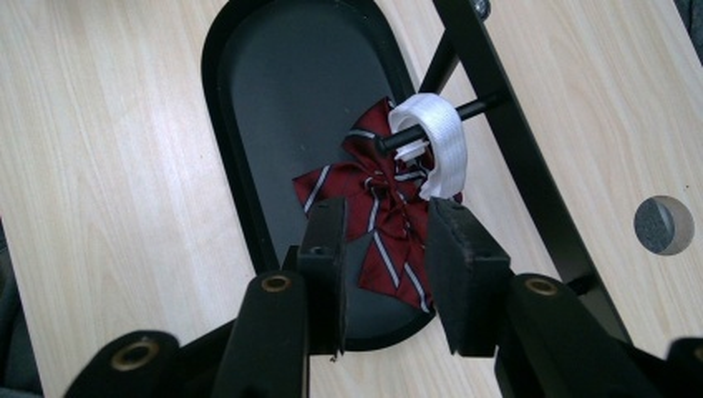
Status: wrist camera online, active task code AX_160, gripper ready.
Q1. What depth does the camera see the bow @ (332, 181) at?
A1. 29.0 cm

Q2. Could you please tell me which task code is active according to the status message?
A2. The active task code is AX_160.

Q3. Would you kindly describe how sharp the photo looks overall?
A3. Slightly soft, but reasonably clear.

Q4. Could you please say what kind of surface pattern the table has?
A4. A light wood grain.

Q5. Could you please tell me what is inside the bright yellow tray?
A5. The tray is black, holding a bow.

Q6. please estimate depth for the point @ (471, 106)
A6. 11.5 cm

Q7. The tray @ (272, 100) or the point @ (443, 131), farther from camera?
A7. the tray

